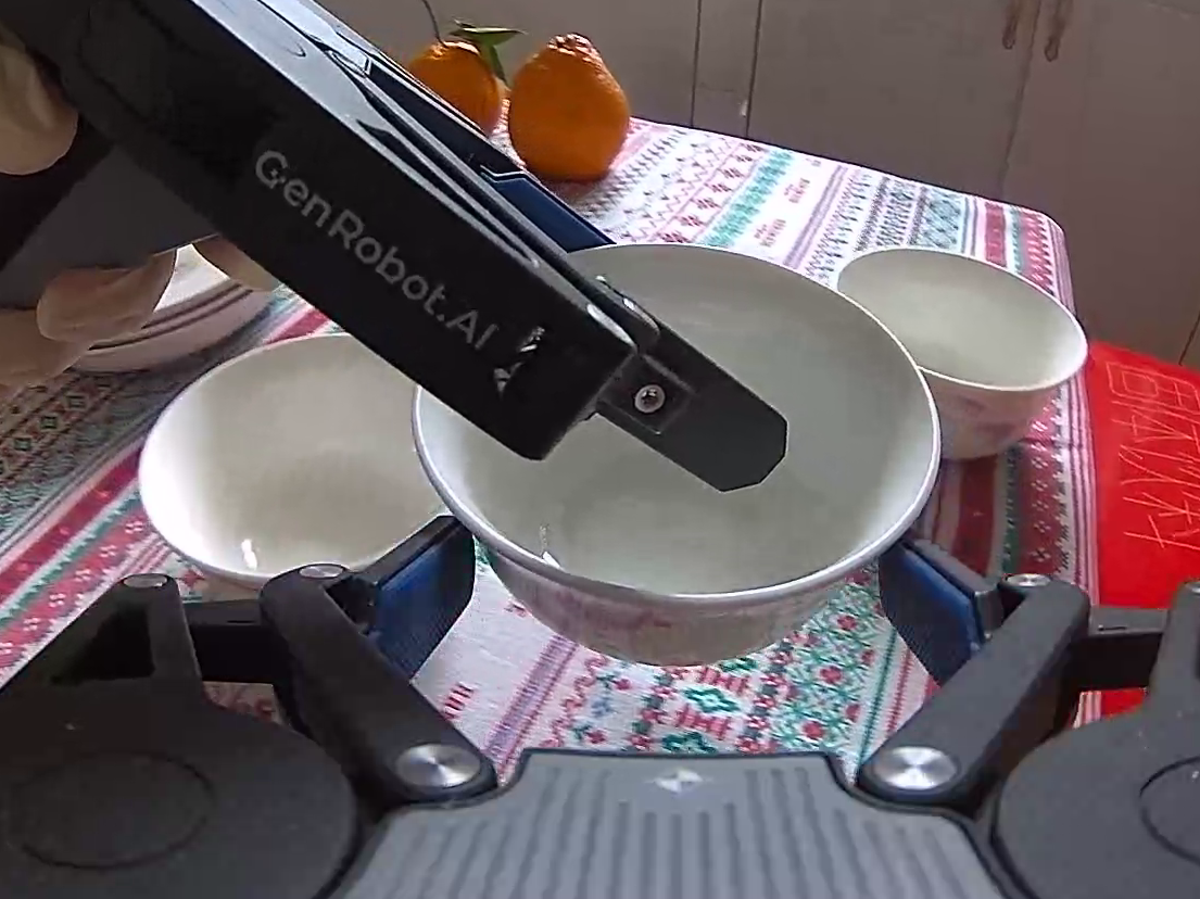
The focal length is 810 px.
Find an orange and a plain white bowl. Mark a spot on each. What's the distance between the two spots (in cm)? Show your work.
Orange: at (570, 108), depth ~ 49.5 cm
Plain white bowl: at (280, 460), depth ~ 26.9 cm
Difference in the image plane ~ 20.8 cm
Depth difference = 49.5 - 26.9 = 22.6 cm
Straight-line distance = sqrt(difference in the image plane**2 + depth difference**2) = sqrt(20.8**2 + 22.6**2) = 30.7 cm
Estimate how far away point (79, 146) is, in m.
0.094
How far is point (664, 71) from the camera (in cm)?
116.9
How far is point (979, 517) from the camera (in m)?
0.297
